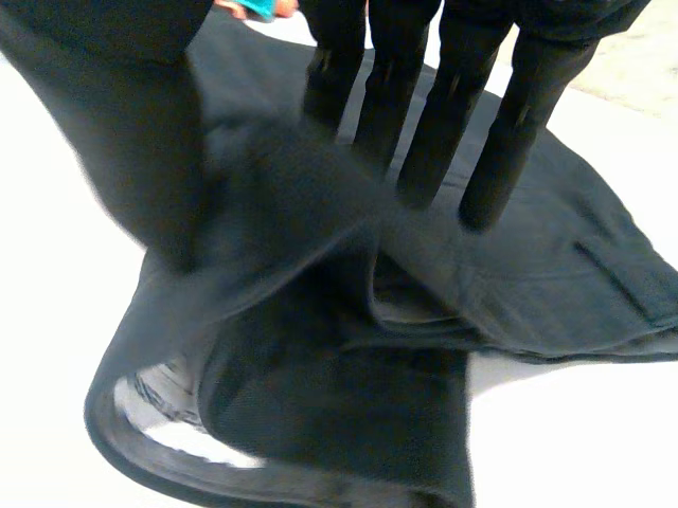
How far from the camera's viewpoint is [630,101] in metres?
0.586

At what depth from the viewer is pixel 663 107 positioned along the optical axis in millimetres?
566

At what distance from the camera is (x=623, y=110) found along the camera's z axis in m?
0.579

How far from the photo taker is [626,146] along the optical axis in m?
0.432

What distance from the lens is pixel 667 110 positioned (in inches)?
22.26

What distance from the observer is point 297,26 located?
1.858 ft
